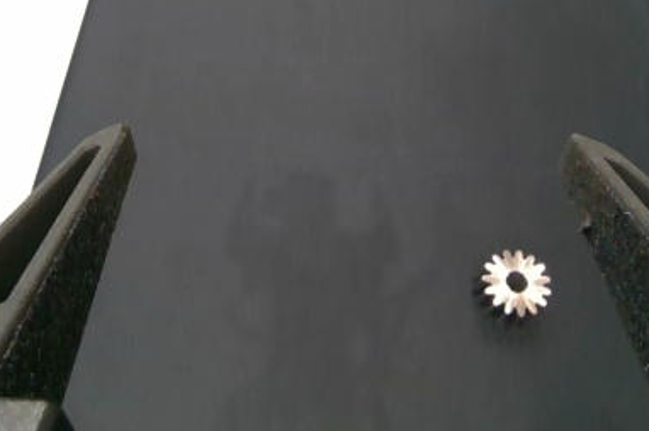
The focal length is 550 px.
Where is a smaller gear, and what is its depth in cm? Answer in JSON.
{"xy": [515, 280], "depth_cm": 43.1}
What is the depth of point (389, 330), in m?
0.420
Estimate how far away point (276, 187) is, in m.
0.476
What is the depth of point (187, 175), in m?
0.481
